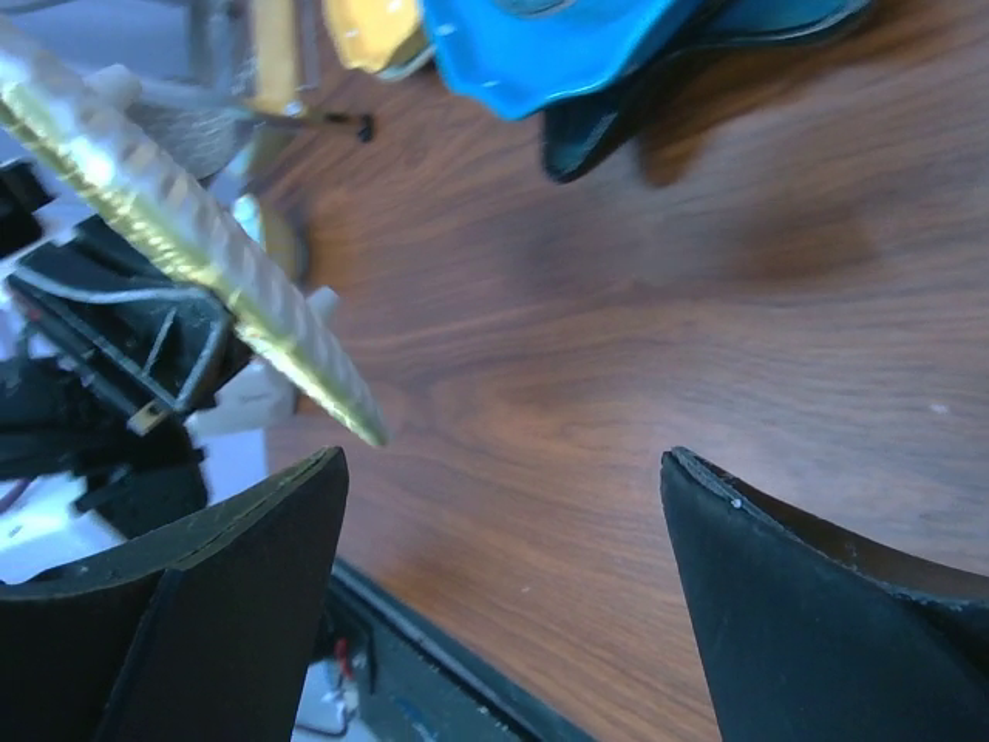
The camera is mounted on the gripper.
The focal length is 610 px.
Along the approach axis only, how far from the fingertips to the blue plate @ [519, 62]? 186 millimeters
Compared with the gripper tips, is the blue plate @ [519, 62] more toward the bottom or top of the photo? top
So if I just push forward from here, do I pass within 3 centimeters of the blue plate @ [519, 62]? yep
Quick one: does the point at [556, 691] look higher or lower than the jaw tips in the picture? lower
